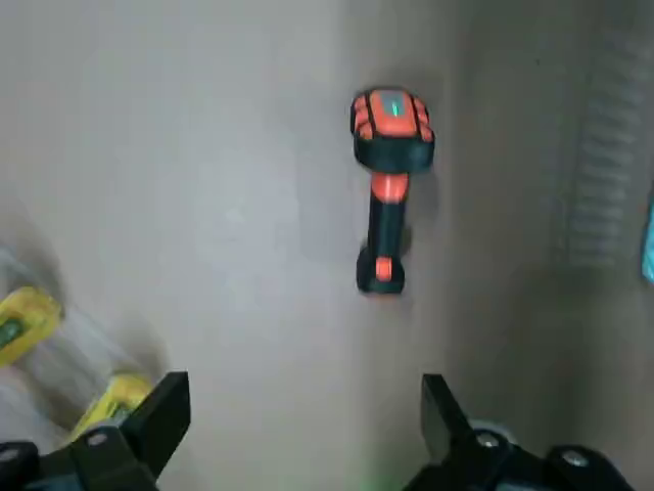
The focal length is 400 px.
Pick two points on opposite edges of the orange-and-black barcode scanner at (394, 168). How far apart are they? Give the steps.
Actual size ≈ 19.9 cm
Opposite edges: (391, 88), (399, 293)
Apparent size = √((399 − 391)² + (293 − 88)²) = 205 px
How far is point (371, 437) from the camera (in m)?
0.555
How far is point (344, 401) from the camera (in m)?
0.533
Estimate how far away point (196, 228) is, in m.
0.446
